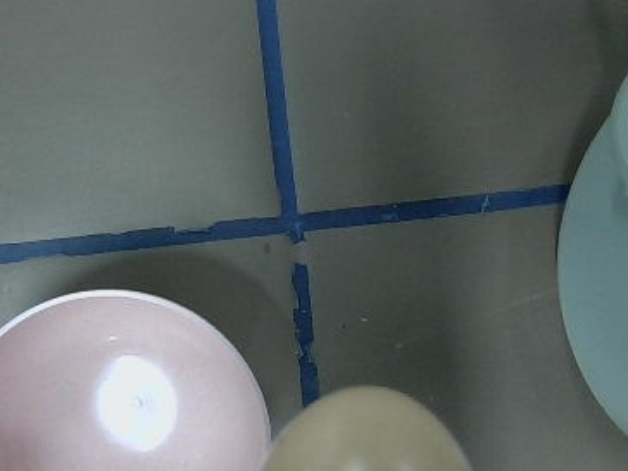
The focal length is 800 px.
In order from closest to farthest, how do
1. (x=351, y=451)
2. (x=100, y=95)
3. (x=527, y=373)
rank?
(x=351, y=451) → (x=100, y=95) → (x=527, y=373)

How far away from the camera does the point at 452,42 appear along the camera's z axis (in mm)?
421

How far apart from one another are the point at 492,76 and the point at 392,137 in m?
0.061

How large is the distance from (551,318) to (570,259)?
48mm

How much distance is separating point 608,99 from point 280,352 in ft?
0.727

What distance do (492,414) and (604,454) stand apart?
0.069 meters

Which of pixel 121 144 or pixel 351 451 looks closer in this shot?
pixel 351 451

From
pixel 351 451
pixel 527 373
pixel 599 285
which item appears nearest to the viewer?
pixel 351 451

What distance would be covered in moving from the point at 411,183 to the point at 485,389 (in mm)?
121

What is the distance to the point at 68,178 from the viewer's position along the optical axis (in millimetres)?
417

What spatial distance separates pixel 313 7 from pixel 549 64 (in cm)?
12.8

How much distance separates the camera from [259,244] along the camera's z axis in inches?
16.78

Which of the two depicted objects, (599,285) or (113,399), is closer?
(599,285)

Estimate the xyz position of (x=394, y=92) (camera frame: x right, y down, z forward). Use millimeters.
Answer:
(42, -75, 422)

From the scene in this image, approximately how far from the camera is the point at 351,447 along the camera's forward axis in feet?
0.475

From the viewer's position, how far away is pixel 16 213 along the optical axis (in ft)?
1.367

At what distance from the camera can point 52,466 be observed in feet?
1.367

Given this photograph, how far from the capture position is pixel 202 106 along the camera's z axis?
417 millimetres

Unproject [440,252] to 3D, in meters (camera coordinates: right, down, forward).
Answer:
(0.068, 0.009, 0.432)

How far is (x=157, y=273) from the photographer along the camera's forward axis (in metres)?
0.425

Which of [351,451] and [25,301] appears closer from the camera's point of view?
[351,451]

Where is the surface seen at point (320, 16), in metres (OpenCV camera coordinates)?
(0.003, -0.113, 0.416)

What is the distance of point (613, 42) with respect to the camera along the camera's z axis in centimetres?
42.6
